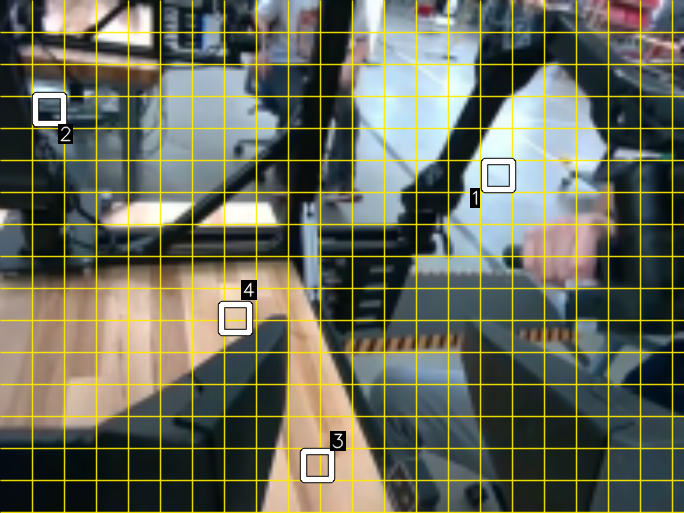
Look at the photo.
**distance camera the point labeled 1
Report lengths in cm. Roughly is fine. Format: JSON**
{"estimate_cm": 374}

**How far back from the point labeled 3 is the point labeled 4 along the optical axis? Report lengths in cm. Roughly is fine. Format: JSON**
{"estimate_cm": 16}

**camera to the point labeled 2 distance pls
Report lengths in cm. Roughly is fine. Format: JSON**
{"estimate_cm": 249}

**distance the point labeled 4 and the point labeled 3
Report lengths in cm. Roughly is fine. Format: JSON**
{"estimate_cm": 24}

